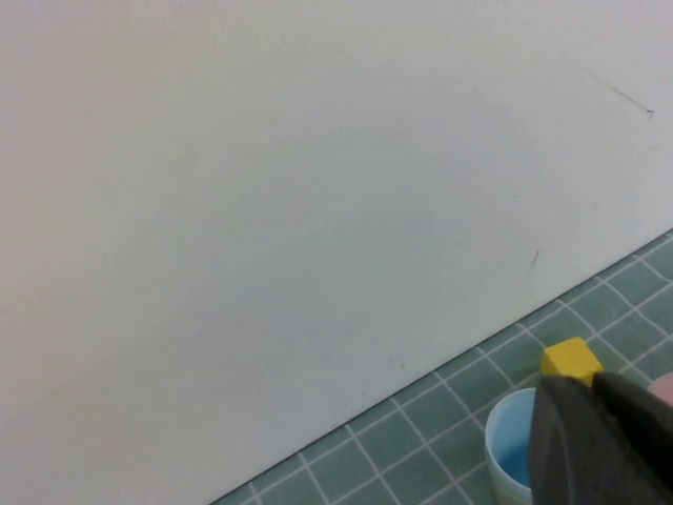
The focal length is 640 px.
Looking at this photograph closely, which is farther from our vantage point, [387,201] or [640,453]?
[387,201]

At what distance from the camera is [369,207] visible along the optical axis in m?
0.447

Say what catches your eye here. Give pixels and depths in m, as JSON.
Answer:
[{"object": "blue cup", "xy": [510, 447], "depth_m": 0.475}]

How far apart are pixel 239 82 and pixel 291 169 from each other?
70 millimetres

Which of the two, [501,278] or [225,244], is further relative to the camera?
[501,278]

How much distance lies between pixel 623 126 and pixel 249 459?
425mm

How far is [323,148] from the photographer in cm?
39.5

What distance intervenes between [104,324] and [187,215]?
88 millimetres

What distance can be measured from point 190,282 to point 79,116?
0.432 feet

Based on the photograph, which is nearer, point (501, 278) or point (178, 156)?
point (178, 156)

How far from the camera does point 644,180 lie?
610mm

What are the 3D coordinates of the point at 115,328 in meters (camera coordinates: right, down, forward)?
(-0.139, 0.043, 0.400)

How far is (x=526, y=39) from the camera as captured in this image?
0.425 m

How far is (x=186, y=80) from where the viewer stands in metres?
0.324

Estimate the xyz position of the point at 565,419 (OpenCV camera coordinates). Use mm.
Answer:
(33, 24, 95)

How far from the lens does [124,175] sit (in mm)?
340

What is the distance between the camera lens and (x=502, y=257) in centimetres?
56.7

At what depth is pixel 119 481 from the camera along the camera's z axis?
1.605 ft
